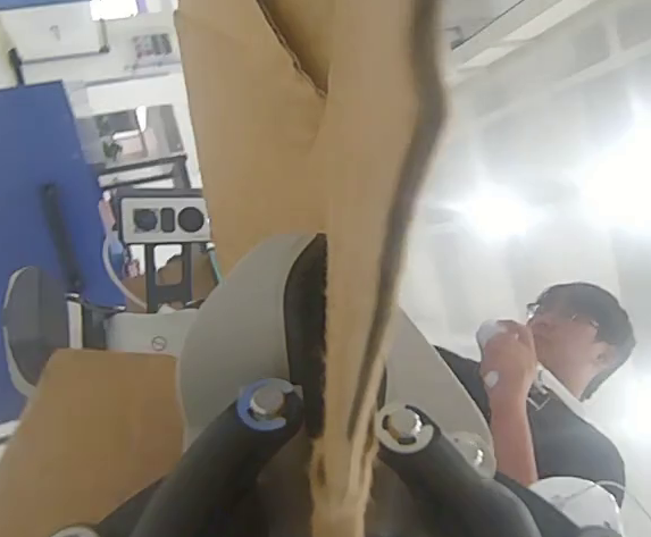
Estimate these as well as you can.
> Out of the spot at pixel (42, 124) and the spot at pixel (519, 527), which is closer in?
The spot at pixel (519, 527).
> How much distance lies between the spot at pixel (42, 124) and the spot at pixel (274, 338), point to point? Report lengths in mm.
709 mm.
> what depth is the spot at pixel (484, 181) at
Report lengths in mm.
6282 mm.
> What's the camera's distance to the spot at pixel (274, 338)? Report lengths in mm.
113 mm.
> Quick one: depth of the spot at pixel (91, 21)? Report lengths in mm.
5217 mm.
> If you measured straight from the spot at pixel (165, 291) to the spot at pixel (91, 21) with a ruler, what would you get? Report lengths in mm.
5799 mm.
